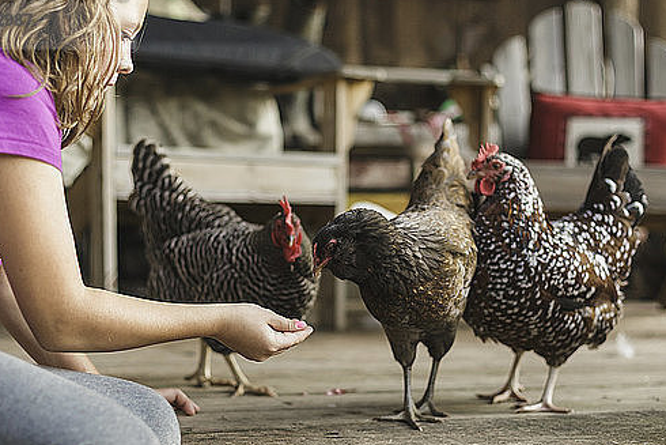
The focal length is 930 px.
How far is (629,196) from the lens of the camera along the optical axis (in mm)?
1940

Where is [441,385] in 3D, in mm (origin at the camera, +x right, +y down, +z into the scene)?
(241, 364, 2071)

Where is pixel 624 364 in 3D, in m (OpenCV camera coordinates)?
(0.76, 0.37, 2.42)

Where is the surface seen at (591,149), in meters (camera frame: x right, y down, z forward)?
(0.93, -0.26, 3.32)

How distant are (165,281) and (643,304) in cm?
245

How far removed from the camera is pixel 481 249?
5.57ft

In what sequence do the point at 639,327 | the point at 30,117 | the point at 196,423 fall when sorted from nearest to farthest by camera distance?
the point at 30,117, the point at 196,423, the point at 639,327

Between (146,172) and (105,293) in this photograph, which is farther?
(146,172)

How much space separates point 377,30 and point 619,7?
1.31 metres

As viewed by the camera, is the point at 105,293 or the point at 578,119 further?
the point at 578,119

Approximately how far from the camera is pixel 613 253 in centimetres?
187

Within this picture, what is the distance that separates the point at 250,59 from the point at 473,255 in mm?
1759

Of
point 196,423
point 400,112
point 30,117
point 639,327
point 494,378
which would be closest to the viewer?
point 30,117

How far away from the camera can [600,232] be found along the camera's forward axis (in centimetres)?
186

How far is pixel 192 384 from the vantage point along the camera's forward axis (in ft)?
6.79

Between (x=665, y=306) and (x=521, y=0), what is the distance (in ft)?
8.05

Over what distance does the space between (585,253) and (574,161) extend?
1653 millimetres

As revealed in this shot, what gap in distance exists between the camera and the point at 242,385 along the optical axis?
6.41ft

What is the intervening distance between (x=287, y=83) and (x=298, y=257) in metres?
1.64

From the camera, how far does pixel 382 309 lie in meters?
1.55

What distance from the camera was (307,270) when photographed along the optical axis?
186cm

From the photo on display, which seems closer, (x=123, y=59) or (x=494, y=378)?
(x=123, y=59)

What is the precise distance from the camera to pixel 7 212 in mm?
1013
